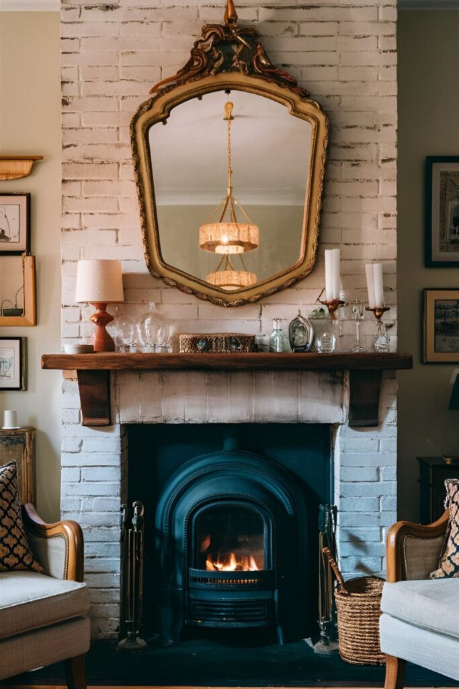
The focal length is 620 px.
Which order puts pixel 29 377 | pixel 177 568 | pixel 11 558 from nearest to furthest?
1. pixel 11 558
2. pixel 177 568
3. pixel 29 377

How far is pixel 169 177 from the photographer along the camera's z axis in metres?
2.84

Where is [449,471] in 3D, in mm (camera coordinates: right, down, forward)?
(1030, 592, 2918)

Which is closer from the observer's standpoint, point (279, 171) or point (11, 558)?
point (11, 558)

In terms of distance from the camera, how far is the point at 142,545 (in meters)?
2.73

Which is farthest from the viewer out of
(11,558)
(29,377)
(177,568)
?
(29,377)

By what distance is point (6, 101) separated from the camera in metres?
3.24

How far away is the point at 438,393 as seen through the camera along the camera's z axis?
3223 millimetres

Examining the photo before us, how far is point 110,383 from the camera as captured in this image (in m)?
2.76

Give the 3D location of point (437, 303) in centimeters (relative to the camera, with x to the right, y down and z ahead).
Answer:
(107, -21, 321)

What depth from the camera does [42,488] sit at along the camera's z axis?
3.22 m

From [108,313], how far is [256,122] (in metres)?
1.09

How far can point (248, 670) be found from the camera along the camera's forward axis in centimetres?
245

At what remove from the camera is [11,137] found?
325 cm

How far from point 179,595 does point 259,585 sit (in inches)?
14.1

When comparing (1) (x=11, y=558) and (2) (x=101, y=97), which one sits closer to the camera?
(1) (x=11, y=558)

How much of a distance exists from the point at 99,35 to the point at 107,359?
4.75ft

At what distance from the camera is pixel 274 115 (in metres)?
2.83

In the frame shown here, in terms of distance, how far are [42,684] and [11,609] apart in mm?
575

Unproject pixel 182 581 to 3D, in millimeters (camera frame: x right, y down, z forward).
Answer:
(-207, 1040, 2742)

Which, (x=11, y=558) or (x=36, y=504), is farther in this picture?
(x=36, y=504)

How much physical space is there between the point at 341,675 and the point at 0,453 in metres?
1.87

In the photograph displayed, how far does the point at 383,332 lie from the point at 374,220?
19.9 inches
